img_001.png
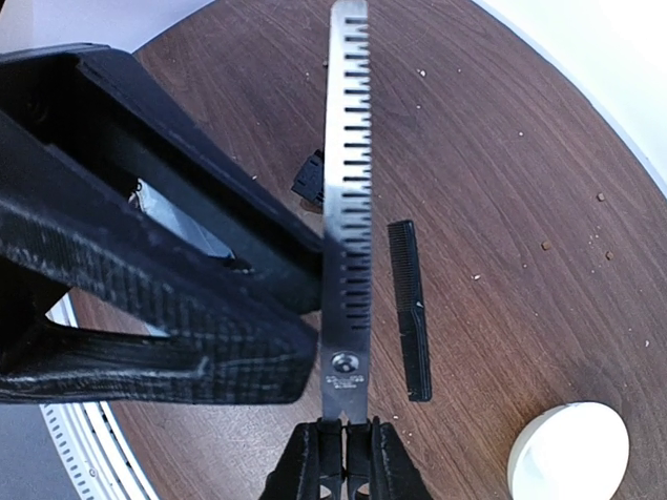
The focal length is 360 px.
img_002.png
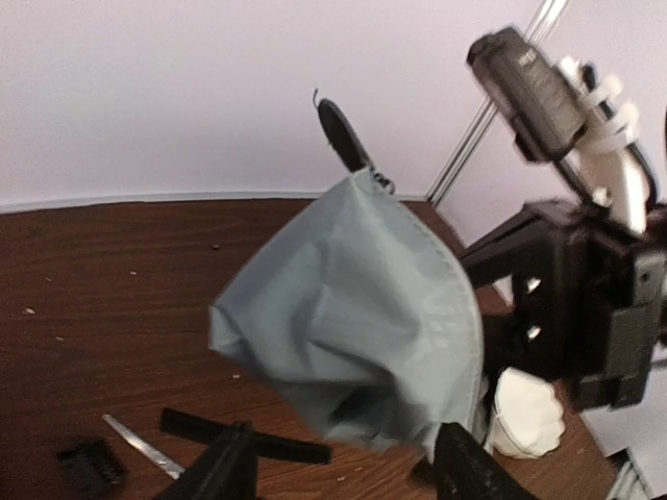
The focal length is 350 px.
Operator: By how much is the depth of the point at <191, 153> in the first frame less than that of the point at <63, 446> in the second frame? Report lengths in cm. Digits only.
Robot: 15.4
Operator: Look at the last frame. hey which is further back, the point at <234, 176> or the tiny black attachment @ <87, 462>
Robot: point at <234, 176>
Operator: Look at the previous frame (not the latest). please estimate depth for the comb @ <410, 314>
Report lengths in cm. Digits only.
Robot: 31.9
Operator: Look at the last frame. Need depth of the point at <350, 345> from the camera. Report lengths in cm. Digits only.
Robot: 9.1
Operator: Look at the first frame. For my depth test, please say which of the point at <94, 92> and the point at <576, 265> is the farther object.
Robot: point at <576, 265>
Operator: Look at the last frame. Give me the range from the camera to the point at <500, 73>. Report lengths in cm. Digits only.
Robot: 10.3
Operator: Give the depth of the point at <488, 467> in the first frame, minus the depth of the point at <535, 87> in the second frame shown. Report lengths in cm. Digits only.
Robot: 17.3
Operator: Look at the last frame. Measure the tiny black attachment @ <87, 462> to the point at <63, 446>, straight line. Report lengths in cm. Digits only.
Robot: 3.3
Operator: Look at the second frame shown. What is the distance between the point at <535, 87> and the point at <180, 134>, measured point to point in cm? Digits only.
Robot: 47.0
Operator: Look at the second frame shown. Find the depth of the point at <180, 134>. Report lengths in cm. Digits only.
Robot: 44.3
